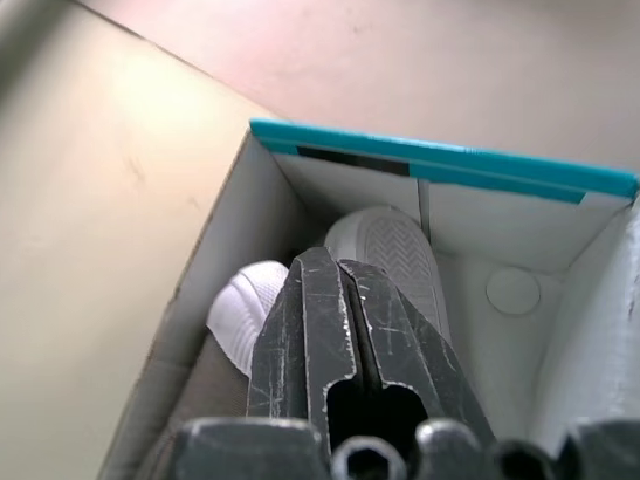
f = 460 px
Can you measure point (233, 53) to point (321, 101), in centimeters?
Approximately 8.2 centimeters.
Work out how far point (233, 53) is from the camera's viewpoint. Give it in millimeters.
The depth is 324 millimeters.
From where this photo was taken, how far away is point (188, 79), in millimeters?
Point (188, 79) sits about 324 millimeters away.
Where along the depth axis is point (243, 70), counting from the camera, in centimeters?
The depth is 31.6 centimeters.
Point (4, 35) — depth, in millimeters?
Looks like 389 millimeters.
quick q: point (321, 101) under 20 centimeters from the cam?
no
